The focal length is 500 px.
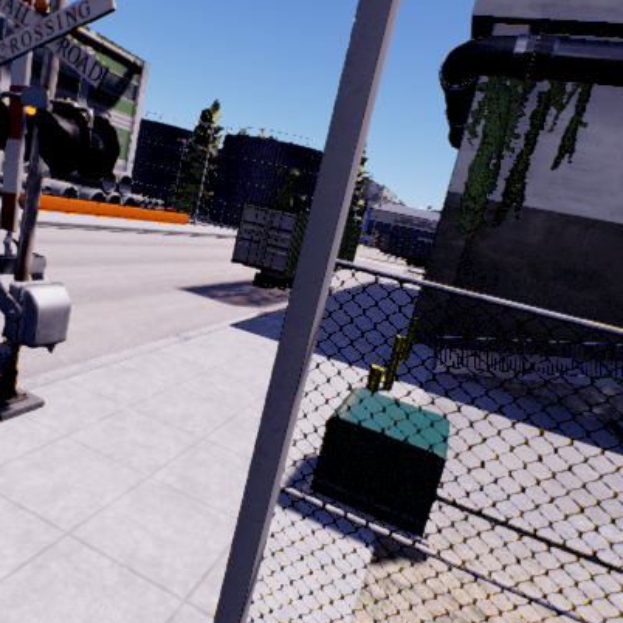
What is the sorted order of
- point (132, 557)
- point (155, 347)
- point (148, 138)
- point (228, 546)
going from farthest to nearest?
1. point (148, 138)
2. point (155, 347)
3. point (228, 546)
4. point (132, 557)

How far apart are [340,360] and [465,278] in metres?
6.50

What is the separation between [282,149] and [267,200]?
688 cm

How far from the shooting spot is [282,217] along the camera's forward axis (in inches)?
701

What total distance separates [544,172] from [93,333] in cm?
1375

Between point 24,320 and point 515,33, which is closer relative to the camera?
point 24,320

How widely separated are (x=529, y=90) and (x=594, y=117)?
6.37ft

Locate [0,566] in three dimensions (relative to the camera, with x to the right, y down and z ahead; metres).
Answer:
(-2.49, 2.04, 3.75)

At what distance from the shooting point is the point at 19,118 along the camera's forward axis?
5.50 metres

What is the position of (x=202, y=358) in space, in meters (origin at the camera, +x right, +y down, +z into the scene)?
(-2.26, 0.95, 9.88)

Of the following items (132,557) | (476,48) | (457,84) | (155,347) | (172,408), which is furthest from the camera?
(457,84)

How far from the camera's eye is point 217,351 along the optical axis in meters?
10.6

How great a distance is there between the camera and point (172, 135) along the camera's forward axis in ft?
233

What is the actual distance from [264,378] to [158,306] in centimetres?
606

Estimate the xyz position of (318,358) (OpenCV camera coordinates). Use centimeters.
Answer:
(9, 112, 1207)

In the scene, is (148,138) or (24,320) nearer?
(24,320)

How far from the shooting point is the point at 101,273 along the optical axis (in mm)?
16833

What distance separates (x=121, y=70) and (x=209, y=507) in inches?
1986

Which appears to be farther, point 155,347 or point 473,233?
point 473,233

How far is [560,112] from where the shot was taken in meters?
15.5

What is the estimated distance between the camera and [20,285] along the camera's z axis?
5.41 metres

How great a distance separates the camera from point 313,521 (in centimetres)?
558

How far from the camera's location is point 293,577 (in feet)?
15.3
